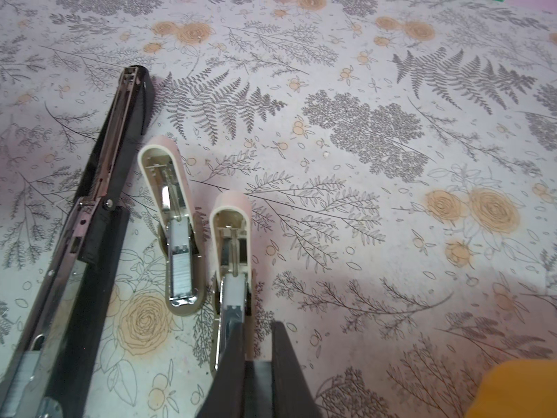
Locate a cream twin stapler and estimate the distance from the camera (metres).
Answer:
[164, 159], 0.136 metres

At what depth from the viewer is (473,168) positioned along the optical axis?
231 mm

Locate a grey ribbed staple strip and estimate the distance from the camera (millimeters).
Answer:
(180,265), 158 millimeters

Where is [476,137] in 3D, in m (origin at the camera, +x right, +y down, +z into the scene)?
(0.194, -0.067, 0.246)

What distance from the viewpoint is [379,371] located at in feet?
0.52

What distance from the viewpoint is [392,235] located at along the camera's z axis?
0.20m

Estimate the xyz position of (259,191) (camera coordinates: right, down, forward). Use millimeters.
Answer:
(-18, -15, 205)

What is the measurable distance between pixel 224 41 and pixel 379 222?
270mm

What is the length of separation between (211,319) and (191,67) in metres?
0.26

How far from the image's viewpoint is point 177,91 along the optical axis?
9.72 inches

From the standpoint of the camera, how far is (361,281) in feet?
0.59

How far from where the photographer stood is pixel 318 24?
310 mm

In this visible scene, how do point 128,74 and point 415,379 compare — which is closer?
point 415,379

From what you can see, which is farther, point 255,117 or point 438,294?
point 255,117

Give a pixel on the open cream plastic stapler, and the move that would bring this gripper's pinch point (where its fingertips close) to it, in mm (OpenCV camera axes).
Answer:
[231,213], offset (-16, -46, 27)

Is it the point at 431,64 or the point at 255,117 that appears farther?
the point at 431,64

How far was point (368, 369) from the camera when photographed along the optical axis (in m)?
0.16

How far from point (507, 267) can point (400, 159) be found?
0.11m

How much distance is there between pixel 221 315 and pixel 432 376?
0.458 ft

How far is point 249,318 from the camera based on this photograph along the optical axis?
15.5cm
